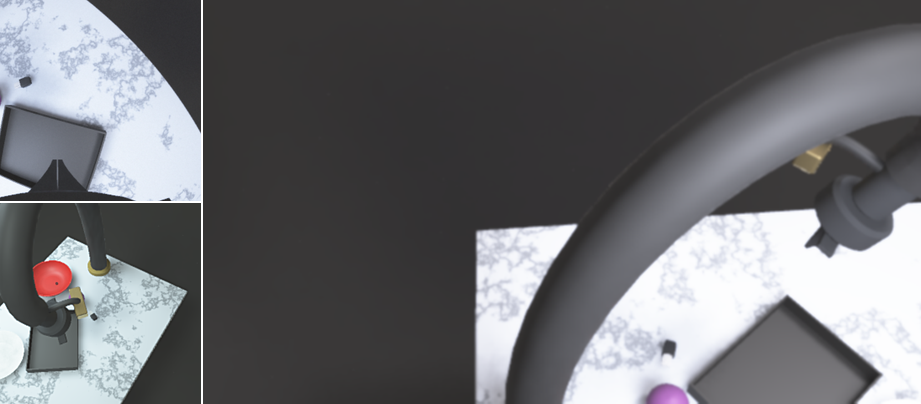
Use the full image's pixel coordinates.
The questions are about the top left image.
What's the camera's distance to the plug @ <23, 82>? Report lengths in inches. About 11.8 inches
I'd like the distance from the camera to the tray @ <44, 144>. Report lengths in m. About 0.309 metres
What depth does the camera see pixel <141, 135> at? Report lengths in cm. About 32.2 centimetres
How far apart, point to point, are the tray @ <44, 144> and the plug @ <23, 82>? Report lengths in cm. About 13.3 centimetres
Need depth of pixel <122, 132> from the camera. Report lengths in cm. About 32.0 centimetres
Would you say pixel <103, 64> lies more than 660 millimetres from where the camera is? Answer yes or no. No
